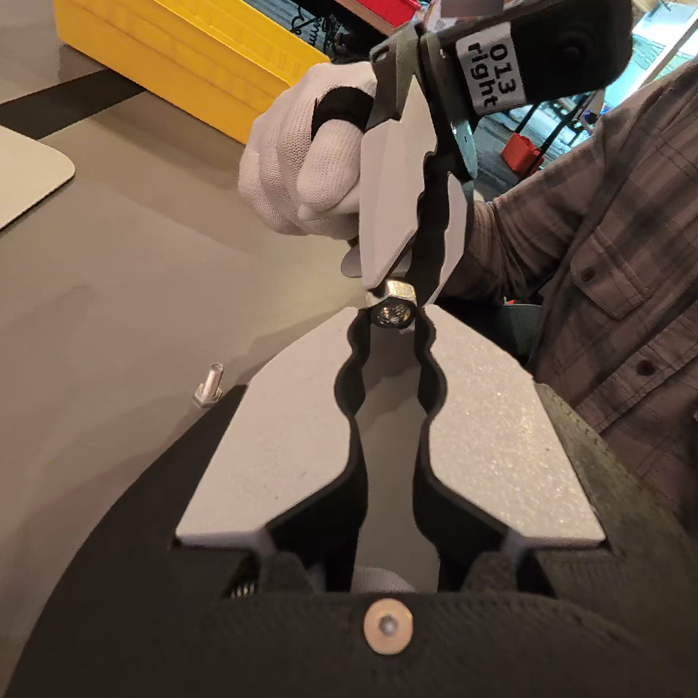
**Question:** Please estimate how far the yellow bin at pixel (x=160, y=22) lies from the steel nut at pixel (x=393, y=311).
1. 0.538 m
2. 0.770 m
**Answer:** 1

**Question:** Check whether the distance from the camera to point (x=687, y=339) is below 0.21 m.
1. No
2. Yes
**Answer:** 1

**Question:** How far apart, point to point, are the short bolt at pixel (x=208, y=389) and the grey table at pixel (x=91, y=272)?
1. 0.016 m
2. 0.034 m
3. 0.069 m
4. 0.142 m
**Answer:** 4

**Question:** Does point (x=589, y=121) fall at a range of less than 2 m from the camera?
1. No
2. Yes
**Answer:** 1

**Question:** Is the grey table at pixel (x=91, y=272) further away from the camera than the steel nut at pixel (x=393, y=311)?
1. Yes
2. No
**Answer:** 1

**Question:** The short bolt at pixel (x=208, y=389) — depth?
1. 0.292 m
2. 0.204 m
**Answer:** 1

**Question:** what depth is the yellow bin at pixel (x=160, y=22) at
1. 0.476 m
2. 0.136 m
3. 0.313 m
4. 0.206 m
**Answer:** 1

**Question:** Checking: how far is point (x=650, y=443) from my camera right now?
1. 0.295 m
2. 0.155 m
3. 1.062 m
4. 0.560 m
**Answer:** 1

